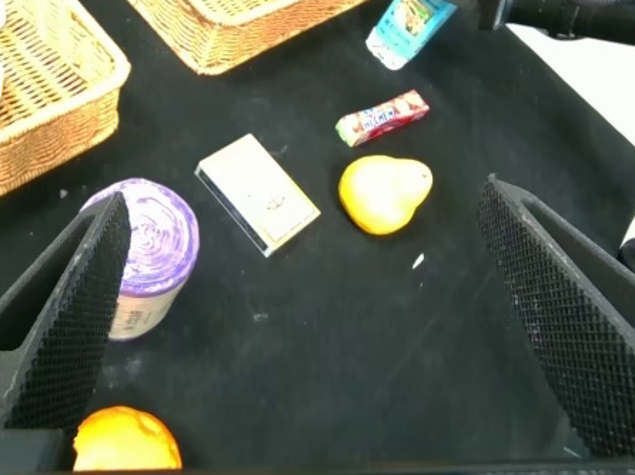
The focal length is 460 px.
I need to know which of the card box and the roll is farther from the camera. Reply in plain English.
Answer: That would be the card box.
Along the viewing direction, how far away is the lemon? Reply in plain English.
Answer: About 40.0 centimetres from the camera.
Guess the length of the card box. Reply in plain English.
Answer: Best guess, 9.6 centimetres.
